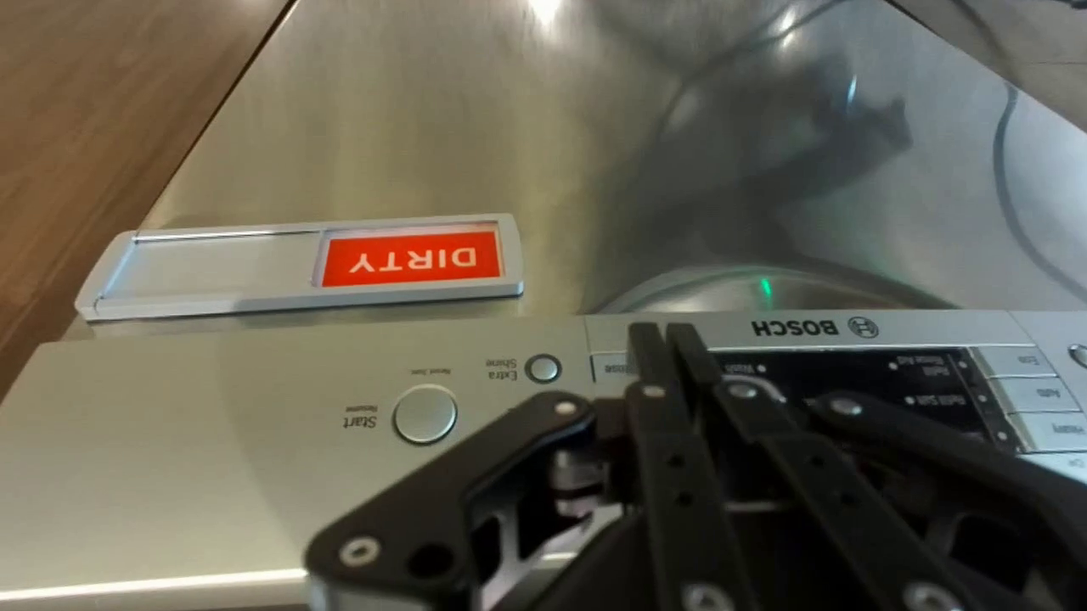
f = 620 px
(1) width of the round Start button? A rough figure will do.
Solution: 0.02 meters
(2) Is the display nearer to the camera than the control panel, or the other way round?
[1] the control panel
[2] the display
Solution: 1
(3) Estimate the real-world distance between the control panel at x=169, y=458 and the round Start button at x=425, y=413.
[1] 0.08 meters
[2] 0.14 meters
Solution: 1
